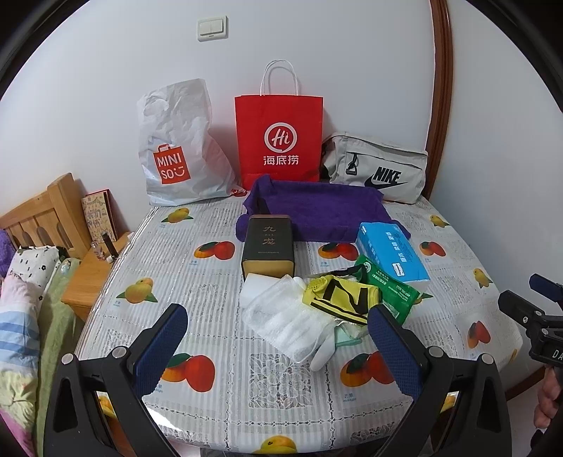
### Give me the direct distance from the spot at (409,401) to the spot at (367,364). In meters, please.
0.089 meters

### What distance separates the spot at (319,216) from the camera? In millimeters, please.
506 millimeters

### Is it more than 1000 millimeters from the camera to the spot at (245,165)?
no

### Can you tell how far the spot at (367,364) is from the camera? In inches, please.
9.6 inches

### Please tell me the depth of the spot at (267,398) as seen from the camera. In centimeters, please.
21.4 centimeters

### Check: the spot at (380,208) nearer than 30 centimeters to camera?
no

